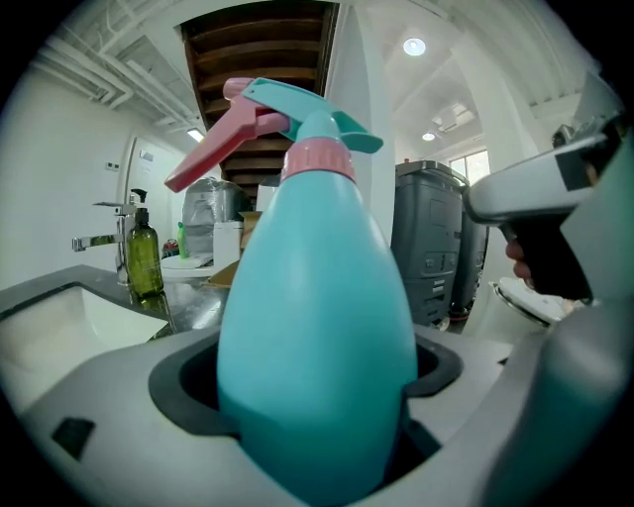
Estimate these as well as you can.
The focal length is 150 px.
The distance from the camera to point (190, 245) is 1.081 metres.
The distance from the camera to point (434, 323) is 0.776 metres.
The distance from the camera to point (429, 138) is 4.773 metres.
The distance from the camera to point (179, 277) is 0.735 metres.
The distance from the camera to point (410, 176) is 0.601 metres.
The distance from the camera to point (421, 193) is 0.595 metres.
